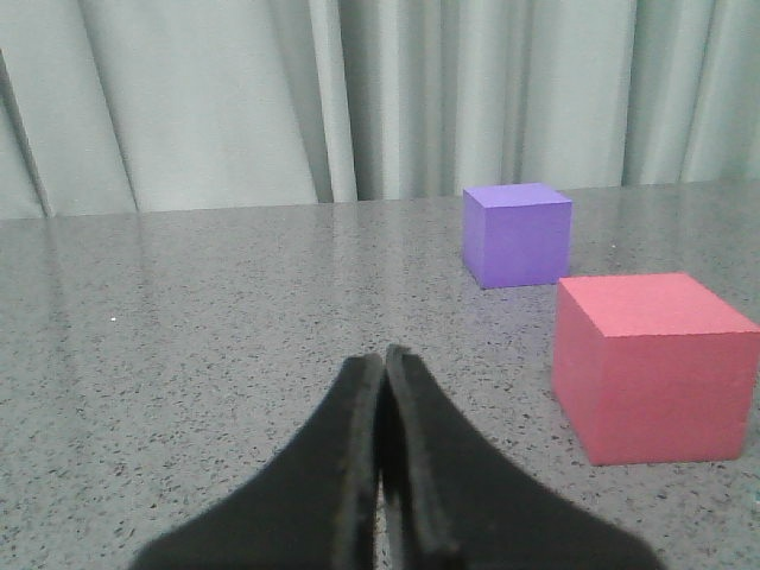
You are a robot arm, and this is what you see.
Which of the pink cube @ 653,374 or the purple cube @ 515,232 is the shorter distance from the camera?
A: the pink cube
B: the purple cube
A
How about the purple cube @ 515,232, does it exceed 20 cm across?
A: Yes
B: No
B
